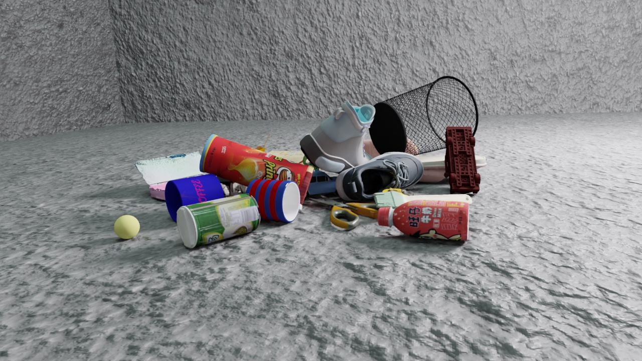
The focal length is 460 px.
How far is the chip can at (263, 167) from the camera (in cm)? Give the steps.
Edges: (202, 150), (309, 185)
Actual size across the line of sight ≈ 22.5 cm
Size in pixels = √((309 - 202)² + (185 - 150)²) = 113 px
Distance from the camera = focal length × actual size / size in pixels = 460 × 22.5 / 113 = 91.6 cm
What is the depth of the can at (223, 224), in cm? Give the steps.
Edges: (177, 228), (259, 211)
Actual size across the line of sight ≈ 13.6 cm
Size in pixels = √((259 - 177)² + (228 - 211)²) = 84 px
Distance from the camera = focal length × actual size / size in pixels = 460 × 13.6 / 84 = 74.5 cm
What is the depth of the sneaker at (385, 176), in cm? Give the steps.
Edges: (336, 190), (420, 161)
Actual size across the line of sight ≈ 18.7 cm
Size in pixels = √((420 - 336)² + (190 - 161)²) = 89 px
Distance from the camera = focal length × actual size / size in pixels = 460 × 18.7 / 89 = 96.7 cm
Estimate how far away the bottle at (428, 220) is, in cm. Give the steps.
Edges: (377, 216), (468, 221)
Actual size across the line of sight ≈ 14.2 cm
Size in pixels = √((468 - 377)² + (221 - 216)²) = 91 px
Distance from the camera = focal length × actual size / size in pixels = 460 × 14.2 / 91 = 71.8 cm
